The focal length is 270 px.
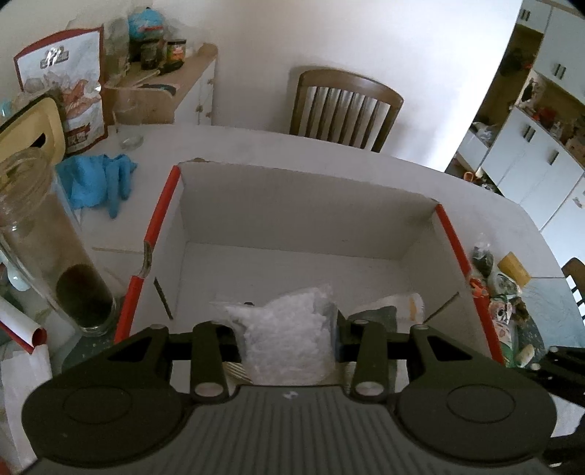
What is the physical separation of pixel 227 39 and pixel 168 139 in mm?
688

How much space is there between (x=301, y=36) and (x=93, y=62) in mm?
811

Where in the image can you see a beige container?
(28, 127)

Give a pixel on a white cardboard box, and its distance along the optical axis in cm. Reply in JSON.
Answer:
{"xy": [292, 234], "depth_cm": 29.4}

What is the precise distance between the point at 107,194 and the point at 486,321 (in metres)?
0.438

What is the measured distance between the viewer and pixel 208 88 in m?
0.816

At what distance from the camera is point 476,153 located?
224.4 cm

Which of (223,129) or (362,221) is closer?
(362,221)

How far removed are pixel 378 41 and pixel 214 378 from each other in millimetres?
1187

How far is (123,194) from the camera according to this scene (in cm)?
31.5

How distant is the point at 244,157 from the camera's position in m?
0.422

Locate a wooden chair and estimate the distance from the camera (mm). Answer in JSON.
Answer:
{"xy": [344, 106], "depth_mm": 1002}

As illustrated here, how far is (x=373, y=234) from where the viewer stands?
0.298 metres

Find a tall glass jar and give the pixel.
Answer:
[48, 241]

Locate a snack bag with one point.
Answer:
(69,91)

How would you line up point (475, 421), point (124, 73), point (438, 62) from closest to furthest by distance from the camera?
point (475, 421) → point (124, 73) → point (438, 62)

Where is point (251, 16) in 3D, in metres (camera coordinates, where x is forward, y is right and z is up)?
(0.734, -0.142, 0.827)

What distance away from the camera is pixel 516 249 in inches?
17.45

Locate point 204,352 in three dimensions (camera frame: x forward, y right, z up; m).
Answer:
(0.080, -0.027, -0.035)

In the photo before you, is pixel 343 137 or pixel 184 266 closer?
pixel 184 266

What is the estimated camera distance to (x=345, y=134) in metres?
1.097

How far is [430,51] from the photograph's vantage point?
834mm
